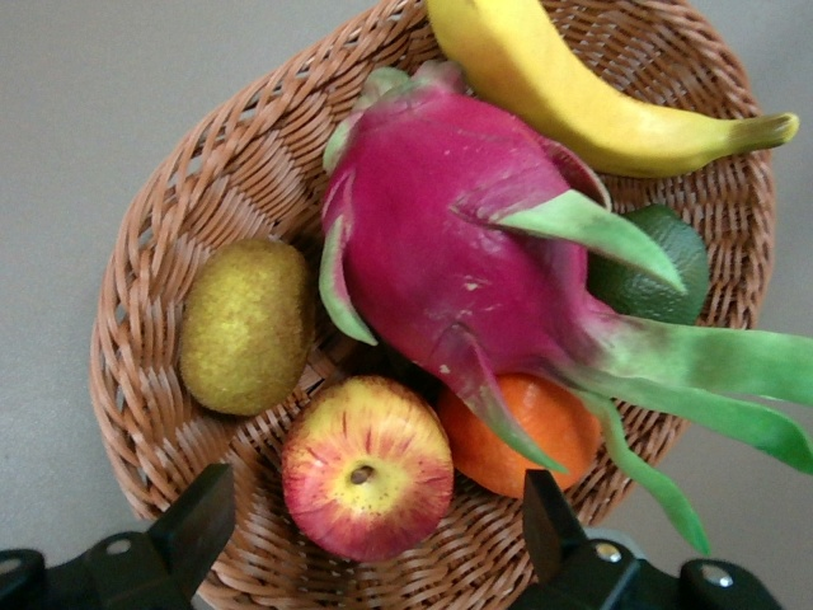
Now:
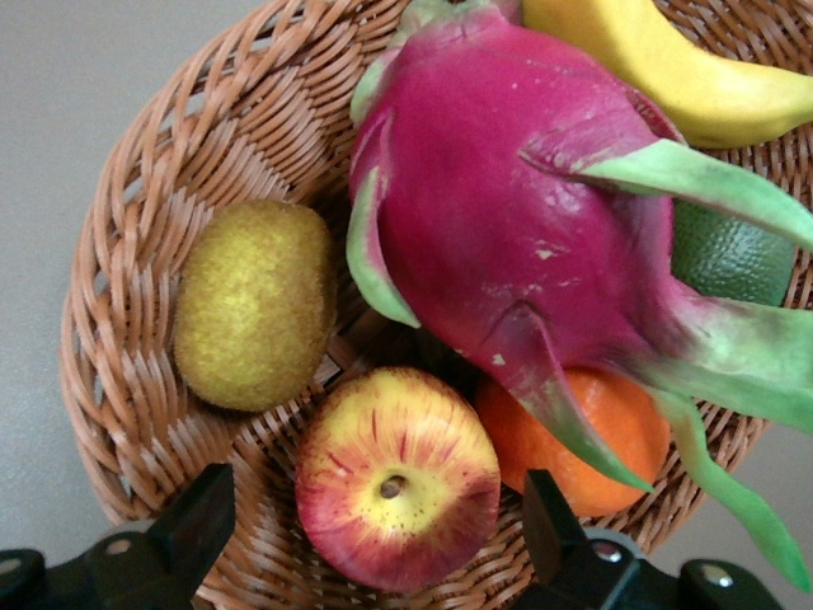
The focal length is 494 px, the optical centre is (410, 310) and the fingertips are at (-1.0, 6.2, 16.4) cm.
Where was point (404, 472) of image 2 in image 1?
[371, 462]
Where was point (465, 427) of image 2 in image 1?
[420, 425]
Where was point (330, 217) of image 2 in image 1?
[308, 250]
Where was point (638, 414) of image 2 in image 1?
[570, 412]
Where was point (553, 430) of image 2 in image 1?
[489, 425]
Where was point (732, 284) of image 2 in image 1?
[653, 299]
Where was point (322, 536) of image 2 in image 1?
[303, 516]
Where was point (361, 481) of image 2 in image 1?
[335, 470]
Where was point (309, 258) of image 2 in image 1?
[289, 289]
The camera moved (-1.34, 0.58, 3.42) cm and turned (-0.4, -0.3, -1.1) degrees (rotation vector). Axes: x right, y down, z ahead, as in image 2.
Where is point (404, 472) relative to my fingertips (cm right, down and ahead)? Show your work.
Same point in image 1: (371, 462)
Lens distortion: small
Corrected for the turn = (371, 462) rotated by (0.4, 0.3, 1.1) degrees = (371, 457)
Shift in x = 371 - 404 = -33 px
Pixels from centre = 371 - 410 = -39 px
Depth = (focal length × move right - pixels from centre × move ahead) / shift = (494 × (-1.34) - (-39) × 3.42) / (-33) = (-661.96 - (-133.38)) / (-33) = -528.58 / (-33) = 16.0 cm
Right of the camera = (x - centre x) × depth / focal length = (404 - 410) × 16.0 / 494 = -0.2 cm
Down from the camera = (y - centre y) × depth / focal length = (472 - 310) × 16.0 / 494 = 5.2 cm
Offset = (right, down, depth) - fingertips = (-0.2, 5.2, 16.0) - (-1.0, 6.2, 16.4) = (0.8, -1.0, -0.4) cm
Is that point where the fingertips would close? yes
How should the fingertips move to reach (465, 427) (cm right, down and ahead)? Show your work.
Same point in image 1: (420, 425)
Lens distortion: small
Corrected for the turn = (420, 425) rotated by (0.4, 0.3, 1.1) degrees = (420, 422)
Shift in x = 420 - 465 = -45 px
Pixels from centre = 420 - 410 = 10 px
Depth = (focal length × move right - pixels from centre × move ahead) / shift = (494 × (-1.34) - 10 × 3.42) / (-45) = (-661.96 - 34.2) / (-45) = -696.16 / (-45) = 15.5 cm
Right of the camera = (x - centre x) × depth / focal length = (465 - 410) × 15.5 / 494 = 1.7 cm
Down from the camera = (y - centre y) × depth / focal length = (427 - 310) × 15.5 / 494 = 3.7 cm
Offset = (right, down, depth) - fingertips = (1.7, 3.7, 15.5) - (-1.0, 6.2, 16.4) = (2.7, -2.5, -0.9) cm
Is that point where the fingertips would close? no
